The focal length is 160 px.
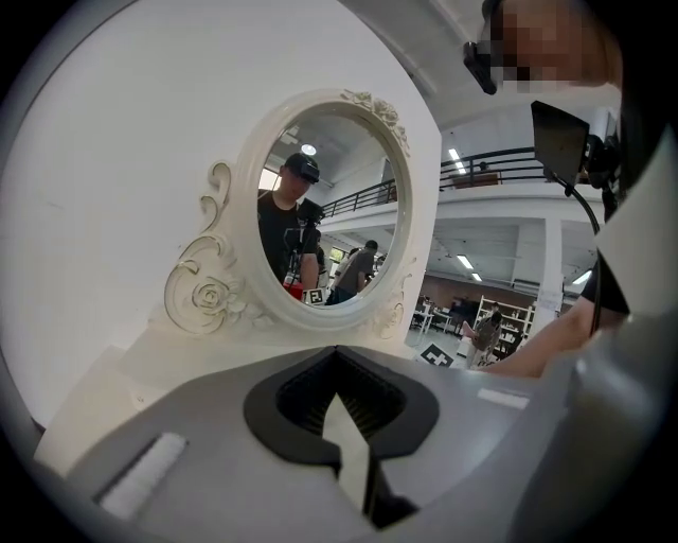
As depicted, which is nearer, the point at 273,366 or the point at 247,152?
the point at 273,366

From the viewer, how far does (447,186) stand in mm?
2433

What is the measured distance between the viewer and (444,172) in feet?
8.119

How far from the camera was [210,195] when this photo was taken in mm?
213

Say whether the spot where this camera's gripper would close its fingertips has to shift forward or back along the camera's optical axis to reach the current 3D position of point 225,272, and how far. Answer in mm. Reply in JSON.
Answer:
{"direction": "forward", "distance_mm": 139}

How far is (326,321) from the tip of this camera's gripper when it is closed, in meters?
0.271

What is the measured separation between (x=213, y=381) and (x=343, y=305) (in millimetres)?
389

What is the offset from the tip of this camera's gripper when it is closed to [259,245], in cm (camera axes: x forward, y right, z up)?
(15.8, -14.3, 9.6)

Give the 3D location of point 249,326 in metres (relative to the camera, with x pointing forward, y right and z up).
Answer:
(0.287, -0.170, -0.113)

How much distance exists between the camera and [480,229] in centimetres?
222.5

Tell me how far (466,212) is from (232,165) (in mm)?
2870

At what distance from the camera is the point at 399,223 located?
0.530 meters

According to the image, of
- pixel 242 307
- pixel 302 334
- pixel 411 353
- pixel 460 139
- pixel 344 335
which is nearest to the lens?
pixel 242 307

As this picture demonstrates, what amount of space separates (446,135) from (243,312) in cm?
517.7

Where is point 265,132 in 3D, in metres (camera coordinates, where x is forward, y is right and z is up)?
(0.237, -0.133, 0.263)

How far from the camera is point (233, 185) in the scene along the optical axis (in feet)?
0.744

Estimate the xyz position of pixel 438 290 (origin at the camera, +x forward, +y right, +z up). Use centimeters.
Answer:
(467.6, 334.2, -67.7)

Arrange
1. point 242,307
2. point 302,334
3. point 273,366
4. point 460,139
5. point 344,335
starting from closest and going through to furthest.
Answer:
point 273,366
point 242,307
point 302,334
point 344,335
point 460,139

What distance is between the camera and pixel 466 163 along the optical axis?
2.132 m

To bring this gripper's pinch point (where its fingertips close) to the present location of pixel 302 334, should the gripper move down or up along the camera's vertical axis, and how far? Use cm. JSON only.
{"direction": "down", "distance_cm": 9.8}

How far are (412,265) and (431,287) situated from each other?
5.105 m

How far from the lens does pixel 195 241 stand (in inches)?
8.50

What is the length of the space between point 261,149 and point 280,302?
0.295 meters

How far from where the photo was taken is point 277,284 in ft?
0.972

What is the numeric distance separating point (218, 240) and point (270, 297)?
0.139 m

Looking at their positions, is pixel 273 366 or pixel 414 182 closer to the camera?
pixel 273 366

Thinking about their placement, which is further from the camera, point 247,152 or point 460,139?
point 460,139
